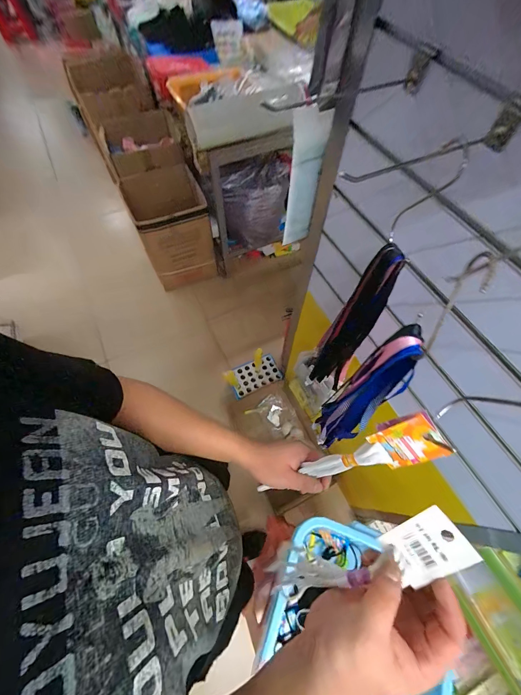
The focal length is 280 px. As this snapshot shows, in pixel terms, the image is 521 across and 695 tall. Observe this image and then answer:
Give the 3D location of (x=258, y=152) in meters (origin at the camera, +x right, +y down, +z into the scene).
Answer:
(-0.011, -0.898, 1.302)

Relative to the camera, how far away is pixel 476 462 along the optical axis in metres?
0.49

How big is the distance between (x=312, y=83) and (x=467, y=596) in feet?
3.80

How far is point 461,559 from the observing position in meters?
0.20

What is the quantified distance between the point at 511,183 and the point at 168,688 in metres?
0.53

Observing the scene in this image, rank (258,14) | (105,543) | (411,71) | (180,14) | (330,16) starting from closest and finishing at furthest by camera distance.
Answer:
1. (105,543)
2. (411,71)
3. (330,16)
4. (180,14)
5. (258,14)

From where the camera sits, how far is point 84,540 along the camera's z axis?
197 millimetres

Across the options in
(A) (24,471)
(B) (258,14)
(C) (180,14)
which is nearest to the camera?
(A) (24,471)

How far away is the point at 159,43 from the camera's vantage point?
4.301 feet

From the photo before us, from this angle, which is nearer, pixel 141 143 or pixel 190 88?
pixel 190 88

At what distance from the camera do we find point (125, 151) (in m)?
1.56

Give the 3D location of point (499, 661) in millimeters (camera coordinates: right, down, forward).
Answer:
(609, 802, 720)

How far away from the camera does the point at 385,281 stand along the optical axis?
39.8 cm

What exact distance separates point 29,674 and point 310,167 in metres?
0.68

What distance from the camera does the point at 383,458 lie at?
0.922 feet

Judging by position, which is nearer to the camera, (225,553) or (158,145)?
(225,553)

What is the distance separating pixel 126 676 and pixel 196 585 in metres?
0.12

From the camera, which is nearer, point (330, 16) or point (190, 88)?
point (330, 16)

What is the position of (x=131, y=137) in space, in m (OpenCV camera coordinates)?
(-0.688, -1.120, 1.507)

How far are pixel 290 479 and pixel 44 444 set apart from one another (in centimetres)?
29.4

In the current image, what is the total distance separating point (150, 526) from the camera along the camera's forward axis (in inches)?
10.57

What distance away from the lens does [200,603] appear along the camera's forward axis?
0.29 m

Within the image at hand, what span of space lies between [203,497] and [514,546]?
1.689 feet
